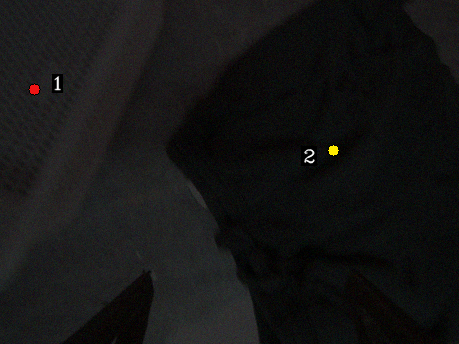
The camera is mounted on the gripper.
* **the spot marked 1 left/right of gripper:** Left.
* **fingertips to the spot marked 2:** 22 cm.
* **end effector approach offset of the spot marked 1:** 20 cm.
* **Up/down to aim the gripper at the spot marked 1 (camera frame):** Up.
